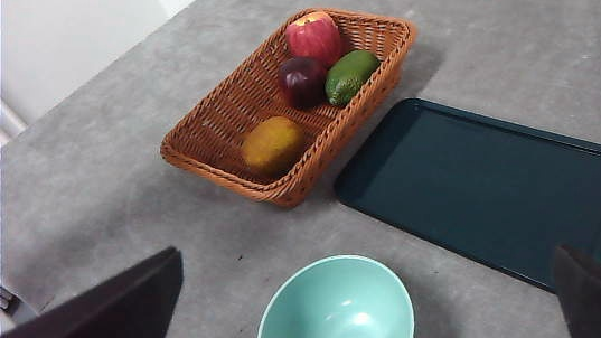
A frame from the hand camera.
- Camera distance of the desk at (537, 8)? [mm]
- About 686mm.
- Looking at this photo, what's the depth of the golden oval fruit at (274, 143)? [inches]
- About 21.3in.
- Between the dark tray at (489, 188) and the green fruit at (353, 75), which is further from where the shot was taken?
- The green fruit.
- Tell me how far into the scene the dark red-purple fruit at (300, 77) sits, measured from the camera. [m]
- About 0.592m.
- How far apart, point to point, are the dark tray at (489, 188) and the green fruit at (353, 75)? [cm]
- About 20.2cm.
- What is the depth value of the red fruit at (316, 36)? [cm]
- About 62.4cm.
